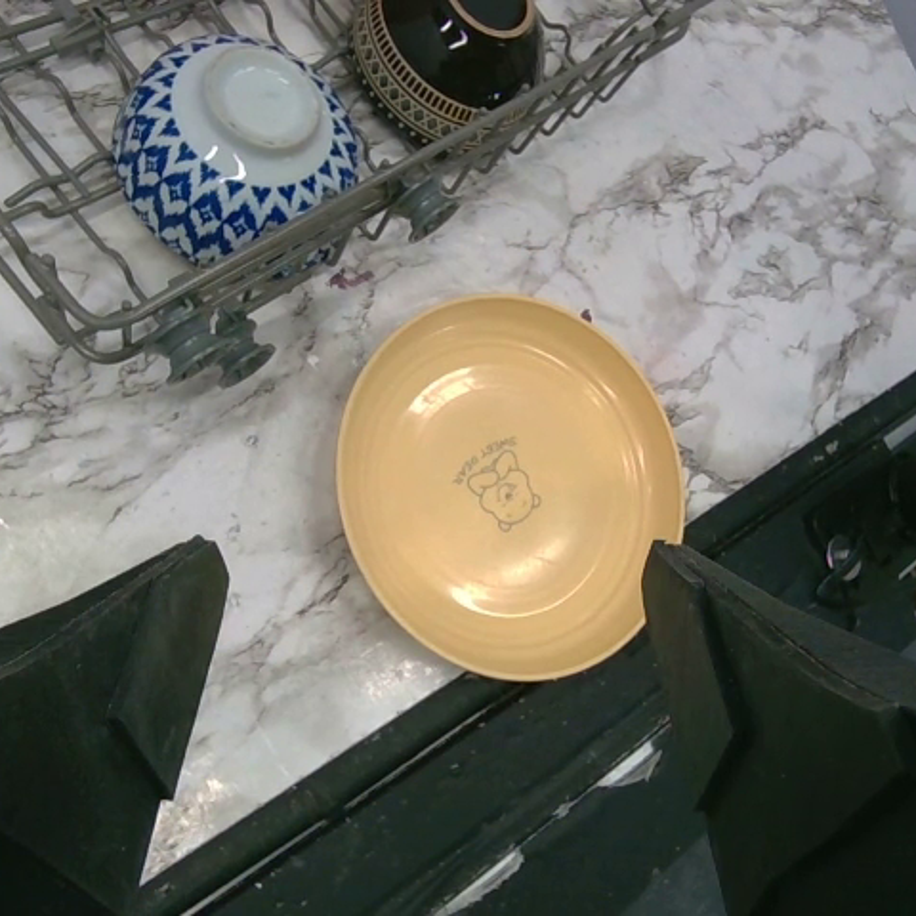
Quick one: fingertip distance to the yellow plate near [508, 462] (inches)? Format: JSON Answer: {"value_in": 10.2}
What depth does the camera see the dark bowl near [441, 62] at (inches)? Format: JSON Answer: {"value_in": 14.8}
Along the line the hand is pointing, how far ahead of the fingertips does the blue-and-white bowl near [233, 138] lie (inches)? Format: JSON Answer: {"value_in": 8.9}
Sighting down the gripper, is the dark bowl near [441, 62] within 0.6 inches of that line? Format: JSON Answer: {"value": false}
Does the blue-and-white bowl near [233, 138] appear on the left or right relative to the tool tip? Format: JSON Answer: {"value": "left"}
